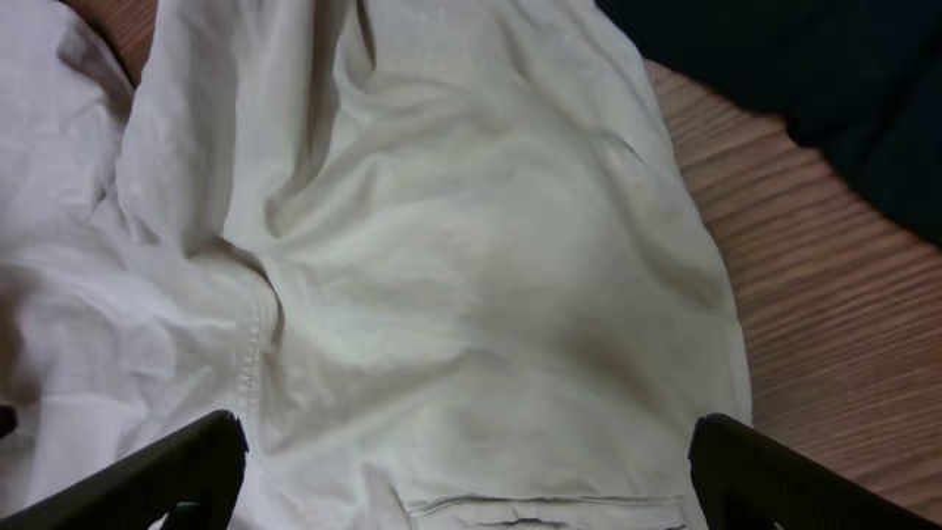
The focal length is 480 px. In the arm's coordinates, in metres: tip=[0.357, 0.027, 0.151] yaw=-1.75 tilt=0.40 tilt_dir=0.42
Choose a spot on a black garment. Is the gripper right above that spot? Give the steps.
Black garment: at (829, 64)
Where the gripper would land: (539, 301)
Gap right in the picture ≈ 0.120 m
Gap up in the picture ≈ 0.108 m
Picture right, in the arm's axes = (cos(yaw), sin(yaw)) = (cos(-1.75), sin(-1.75)) = (-0.178, -0.984)
Picture up, in the arm's axes = (-sin(yaw), cos(yaw)) = (0.984, -0.178)
Move = gap right × picture right + gap up × picture up = 0.120 × (-0.178, -0.984) + 0.108 × (0.984, -0.178) = (0.085, -0.137) m
Goal = tip + move = (0.357, 0.027) + (0.085, -0.137) = (0.442, -0.110) m
Distance to move = √(0.085² + (-0.137)²) = 0.161 m
Lined up (within 0.02 m)? 0.161 ≥ 0.02, so no
